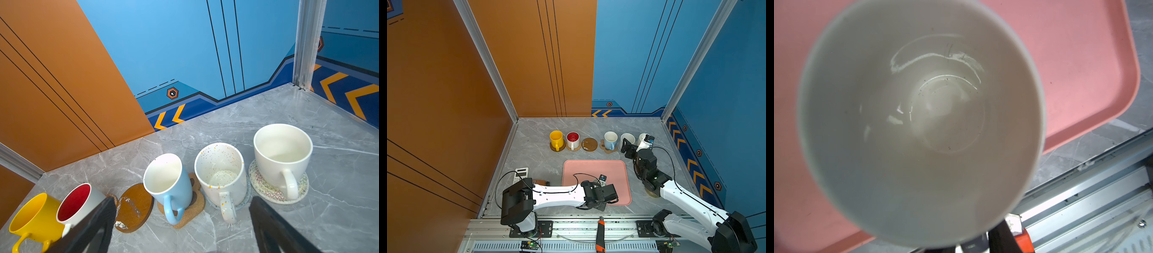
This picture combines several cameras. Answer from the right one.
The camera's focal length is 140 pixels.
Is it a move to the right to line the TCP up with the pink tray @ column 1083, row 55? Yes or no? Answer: yes
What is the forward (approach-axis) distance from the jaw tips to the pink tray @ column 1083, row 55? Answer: 9.0 centimetres
